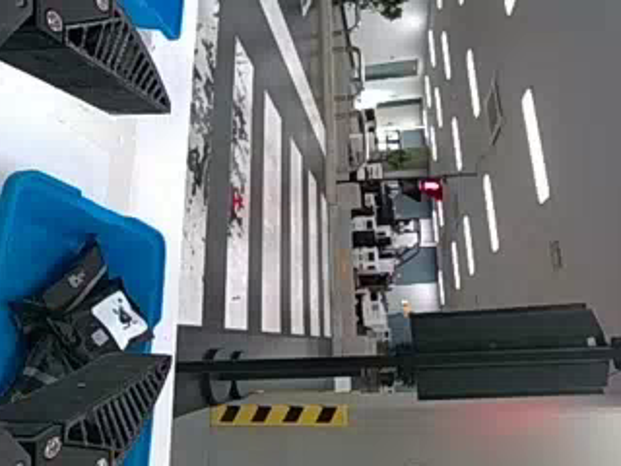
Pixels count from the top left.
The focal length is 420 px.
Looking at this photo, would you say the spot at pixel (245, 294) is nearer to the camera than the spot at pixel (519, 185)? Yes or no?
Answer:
yes
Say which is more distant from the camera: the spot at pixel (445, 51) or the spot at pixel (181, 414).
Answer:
the spot at pixel (445, 51)
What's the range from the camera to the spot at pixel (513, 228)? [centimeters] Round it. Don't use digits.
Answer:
five hundred fifty centimetres
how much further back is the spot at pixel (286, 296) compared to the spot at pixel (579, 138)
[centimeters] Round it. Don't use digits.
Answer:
eighty centimetres
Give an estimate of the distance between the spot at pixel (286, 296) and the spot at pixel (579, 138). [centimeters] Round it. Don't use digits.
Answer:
three hundred one centimetres
